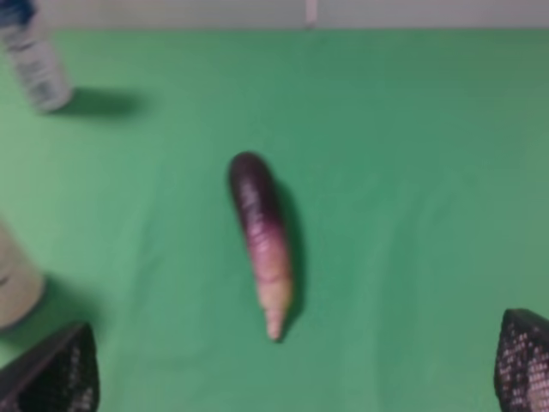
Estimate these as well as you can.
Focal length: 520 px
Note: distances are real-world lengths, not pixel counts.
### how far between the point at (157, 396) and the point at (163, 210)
Approx. 16.8 centimeters

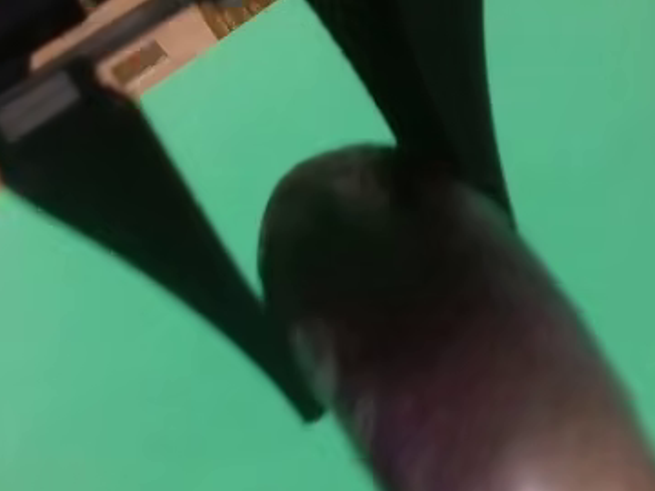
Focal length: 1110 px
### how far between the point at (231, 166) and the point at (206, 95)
Approx. 7.7 centimeters

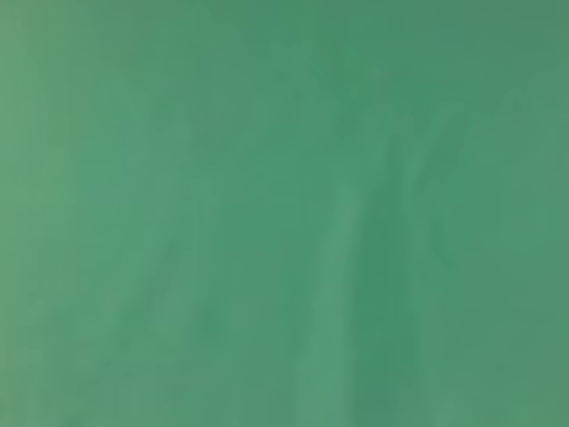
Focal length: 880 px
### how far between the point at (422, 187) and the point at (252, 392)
Approx. 13.7 centimeters

